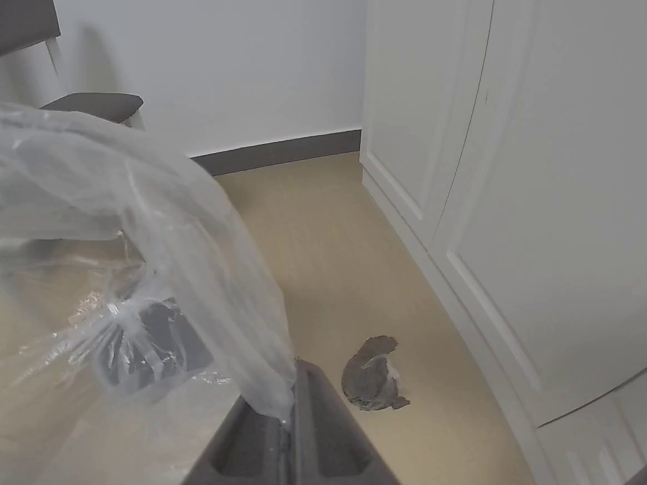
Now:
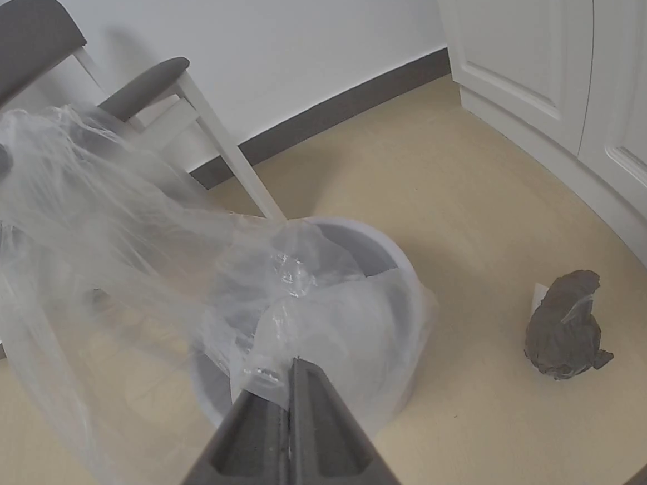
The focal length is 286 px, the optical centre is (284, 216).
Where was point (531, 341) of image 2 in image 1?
[344, 377]
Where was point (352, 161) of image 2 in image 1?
[258, 204]
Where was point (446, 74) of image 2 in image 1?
[356, 151]
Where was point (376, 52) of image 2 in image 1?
[306, 117]
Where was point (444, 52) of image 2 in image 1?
[358, 133]
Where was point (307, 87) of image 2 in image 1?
[239, 130]
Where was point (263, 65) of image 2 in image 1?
[207, 101]
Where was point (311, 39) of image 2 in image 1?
[254, 92]
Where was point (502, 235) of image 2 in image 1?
[354, 295]
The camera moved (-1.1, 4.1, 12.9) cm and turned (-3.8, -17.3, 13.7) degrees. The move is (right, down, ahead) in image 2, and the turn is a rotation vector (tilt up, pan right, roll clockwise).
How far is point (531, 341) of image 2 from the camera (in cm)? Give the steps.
Match in image 1: (344, 377)
Lens distortion: too large to triangulate
Estimated depth ≈ 23.8 cm
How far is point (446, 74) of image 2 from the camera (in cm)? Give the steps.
Match in image 1: (356, 151)
Lens distortion: too large to triangulate
Estimated depth ≈ 81.6 cm
